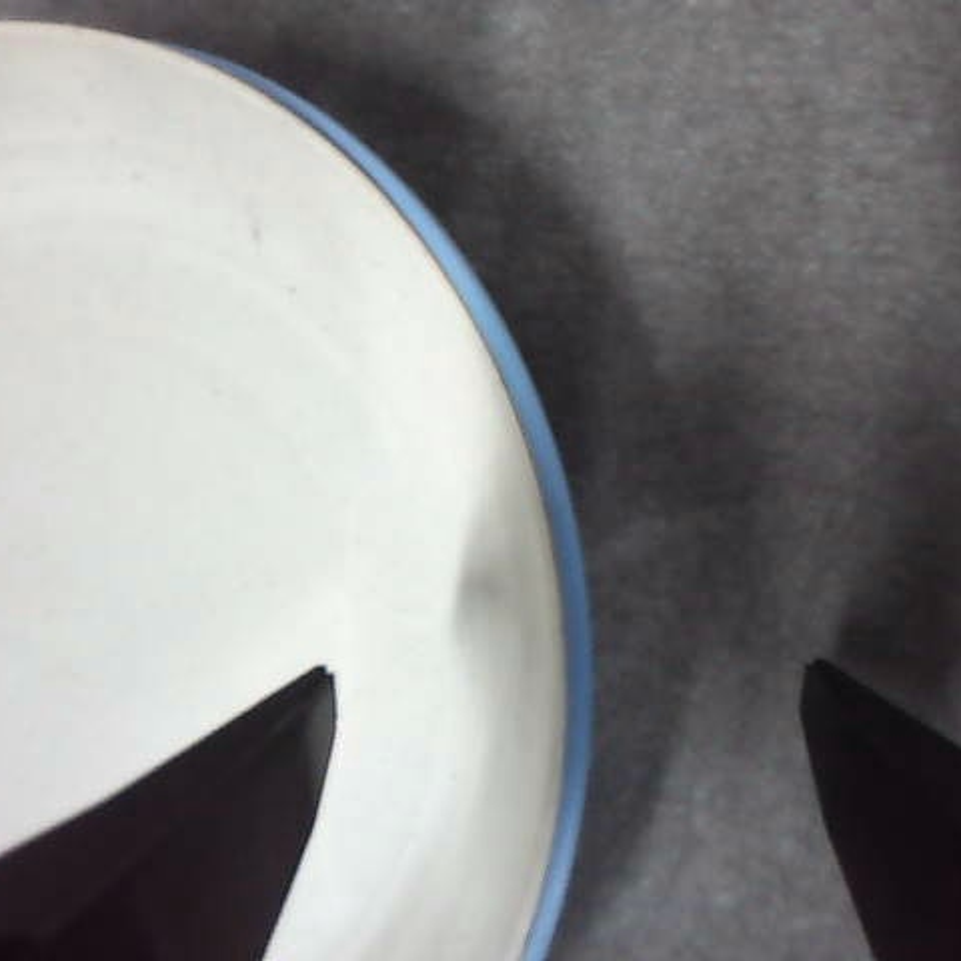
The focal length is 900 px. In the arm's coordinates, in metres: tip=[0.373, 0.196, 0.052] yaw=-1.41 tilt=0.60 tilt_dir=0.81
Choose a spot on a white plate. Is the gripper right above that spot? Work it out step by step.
White plate: at (171, 401)
Going straight down, the gripper lands at: (575, 694)
Gap right in the picture ≈ -0.079 m
Gap up in the picture ≈ 0.045 m
Picture right, in the arm's axes = (cos(yaw), sin(yaw)) = (cos(-1.41), sin(-1.41)) = (0.160, -0.987)
Picture up, in the arm's axes = (-sin(yaw), cos(yaw)) = (0.987, 0.160)
Move = gap right * picture right + gap up * picture up = -0.079 * (0.160, -0.987) + 0.045 * (0.987, 0.160) = (0.032, 0.085) m
Goal = tip + move = (0.373, 0.196) + (0.032, 0.085) = (0.405, 0.281) m
Length of the move = sqrt(0.032^2 + 0.085^2) = 0.091 m
Lined up (within 0.02 m)? 0.091 >= 0.02, so no
